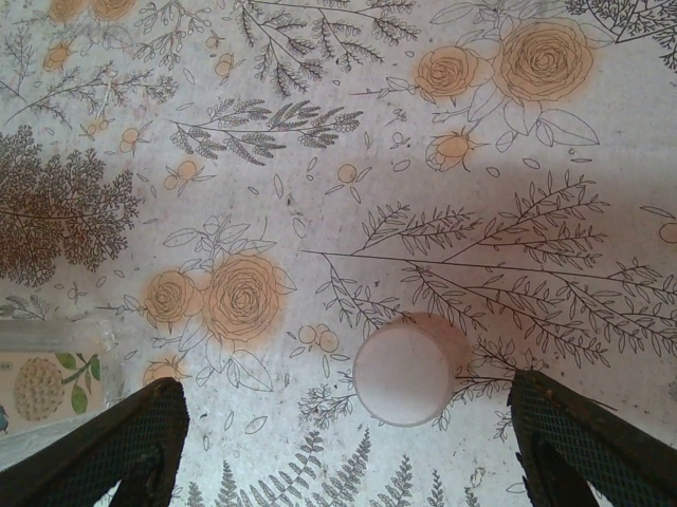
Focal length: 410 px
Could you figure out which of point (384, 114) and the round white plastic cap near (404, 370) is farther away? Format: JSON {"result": "point (384, 114)"}
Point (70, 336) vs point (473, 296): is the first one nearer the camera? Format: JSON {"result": false}
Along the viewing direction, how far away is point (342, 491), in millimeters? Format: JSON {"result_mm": 167}
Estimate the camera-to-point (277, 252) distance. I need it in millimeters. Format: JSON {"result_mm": 195}
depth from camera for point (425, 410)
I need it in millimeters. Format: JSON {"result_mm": 154}
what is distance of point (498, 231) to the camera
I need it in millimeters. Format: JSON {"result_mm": 170}
